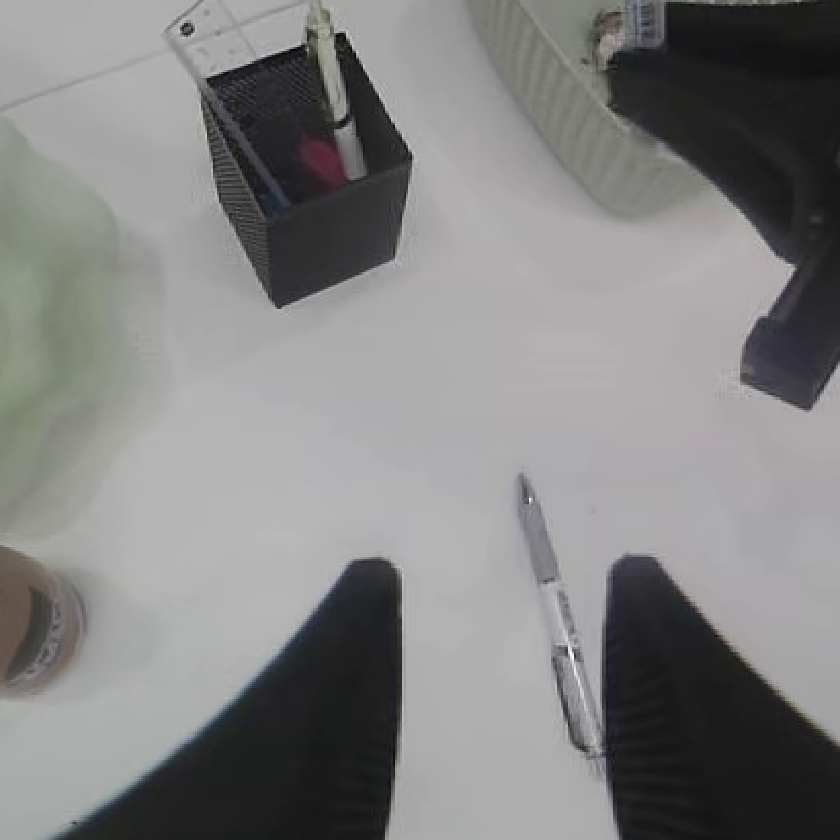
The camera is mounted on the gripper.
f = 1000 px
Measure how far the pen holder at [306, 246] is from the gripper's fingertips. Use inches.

About 14.8 in straight-line.

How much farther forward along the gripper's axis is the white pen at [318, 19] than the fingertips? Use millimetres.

Approximately 365 mm.

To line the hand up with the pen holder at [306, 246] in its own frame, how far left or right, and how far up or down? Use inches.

Move the gripper 3.6 in to the left and 1.8 in down.

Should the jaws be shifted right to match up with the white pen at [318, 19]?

No.

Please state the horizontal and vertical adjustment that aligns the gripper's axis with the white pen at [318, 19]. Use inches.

To center the white pen at [318, 19] on the tool axis, the gripper moves 3.1 in to the left and 2.2 in up.

